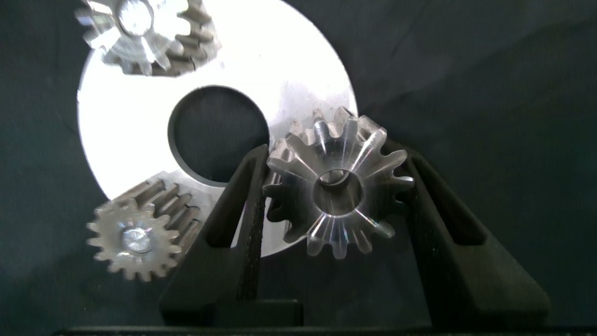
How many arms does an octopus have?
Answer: An octopus has eight arms.
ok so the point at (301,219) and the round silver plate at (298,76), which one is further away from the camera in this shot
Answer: The round silver plate at (298,76).
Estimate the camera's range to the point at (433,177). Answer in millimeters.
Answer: 98 mm.
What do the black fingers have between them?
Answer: They have a silver metal gear with a hole through its centre between them.
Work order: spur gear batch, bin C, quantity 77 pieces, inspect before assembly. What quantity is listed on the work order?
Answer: 77 pieces
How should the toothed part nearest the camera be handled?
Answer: Grip it firmly but gently on opposite sides and keep it level so the teeth don't get knocked or scratched.
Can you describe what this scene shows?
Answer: A wrist or gripper camera looks down at shiny metal parts on a dark surface. Toothed gears sit on and around a flat metal ring with a hole in its middle. Two black fingers reach in from the bottom of the view.
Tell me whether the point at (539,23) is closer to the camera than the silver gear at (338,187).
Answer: No.
